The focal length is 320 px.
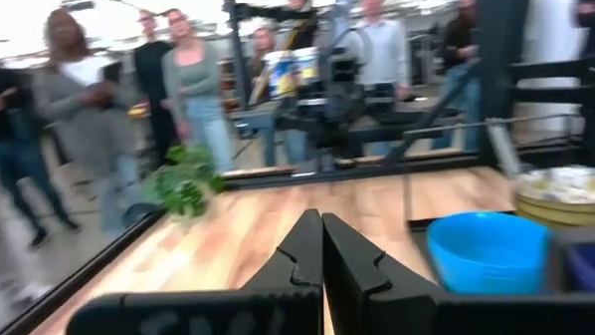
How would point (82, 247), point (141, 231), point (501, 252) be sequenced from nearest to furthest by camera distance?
point (501, 252), point (141, 231), point (82, 247)

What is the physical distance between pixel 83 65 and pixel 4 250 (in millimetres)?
1212

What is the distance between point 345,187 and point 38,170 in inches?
107.53

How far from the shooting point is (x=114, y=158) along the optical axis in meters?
2.265

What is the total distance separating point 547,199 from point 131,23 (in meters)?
4.224

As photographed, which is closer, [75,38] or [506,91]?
[506,91]

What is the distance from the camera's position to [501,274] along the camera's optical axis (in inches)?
12.49

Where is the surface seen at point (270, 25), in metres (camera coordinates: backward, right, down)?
(-1.277, -0.110, -0.562)

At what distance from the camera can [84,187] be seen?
3247 mm

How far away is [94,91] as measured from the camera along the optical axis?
6.851 feet

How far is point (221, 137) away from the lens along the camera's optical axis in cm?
245.7

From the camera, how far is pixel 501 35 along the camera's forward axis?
70.5 centimetres

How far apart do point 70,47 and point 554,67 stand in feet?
8.253

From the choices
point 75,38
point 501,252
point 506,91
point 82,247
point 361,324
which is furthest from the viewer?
point 82,247

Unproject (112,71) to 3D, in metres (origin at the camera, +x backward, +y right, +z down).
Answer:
(-2.174, -1.260, -0.654)

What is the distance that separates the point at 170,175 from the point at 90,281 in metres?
0.228

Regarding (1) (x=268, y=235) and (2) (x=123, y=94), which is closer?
(1) (x=268, y=235)

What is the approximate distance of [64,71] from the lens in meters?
2.021

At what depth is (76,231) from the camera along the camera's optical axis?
105.67 inches

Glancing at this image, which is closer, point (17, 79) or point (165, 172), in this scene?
point (165, 172)

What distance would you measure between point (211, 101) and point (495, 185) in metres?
2.072

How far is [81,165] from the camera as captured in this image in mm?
2187

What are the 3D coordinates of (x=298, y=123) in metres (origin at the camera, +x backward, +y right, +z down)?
(-0.768, 0.003, -0.105)
